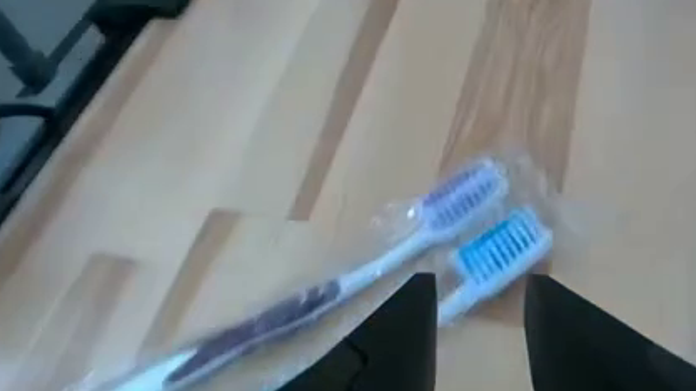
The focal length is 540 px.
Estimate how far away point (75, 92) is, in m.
0.274
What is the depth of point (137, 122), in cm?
25.1
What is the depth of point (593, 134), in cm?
19.8
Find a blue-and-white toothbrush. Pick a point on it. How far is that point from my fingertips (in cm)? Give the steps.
Where the fingertips would meet: at (482, 294), depth: about 10.9 cm
Blue-and-white toothbrush: at (504, 251), depth: about 17.2 cm
Forward = object depth - fingertip depth = 17.2 - 10.9 = 6.3 cm
Right of the fingertips: about 1.3 cm
Down from the fingertips: about -0.3 cm
Total distance = sqrt(forward^2 + right^2 + down^2) = sqrt(6.3^2 + 1.3^2 + (-0.3)^2) = 6.4 cm
